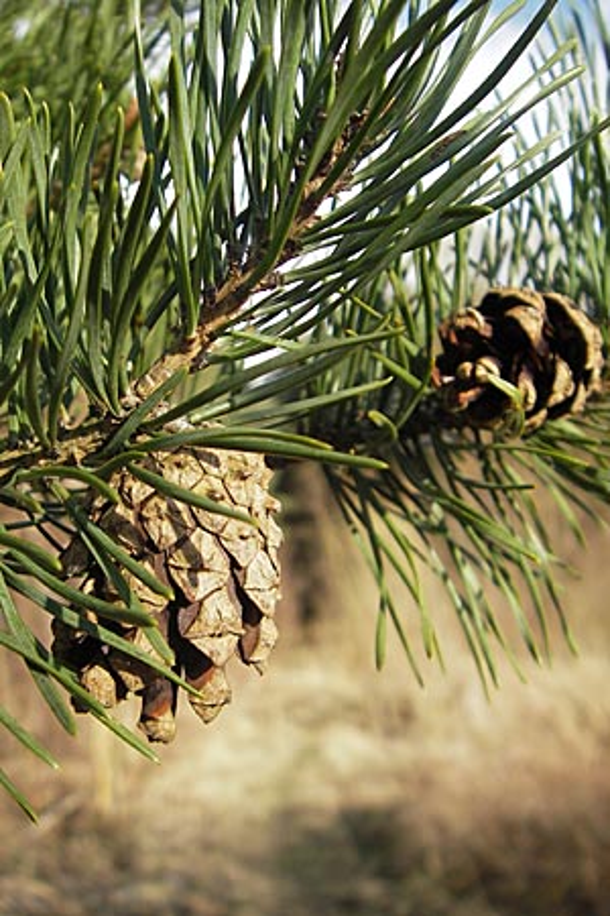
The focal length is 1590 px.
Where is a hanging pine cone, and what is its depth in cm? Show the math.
Pixel: (194, 577)
Edges: (141, 727), (224, 450)
Apparent size = sqrt((224 - 141)^2 + (727 - 450)^2) = 289 px
True size: about 4.8 cm
Depth = focal length * true size / apparent size = 1590 * 4.8 / 289 = 26.4 cm
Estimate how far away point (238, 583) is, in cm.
26.9
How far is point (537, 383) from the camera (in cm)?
33.7
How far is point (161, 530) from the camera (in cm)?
26.3
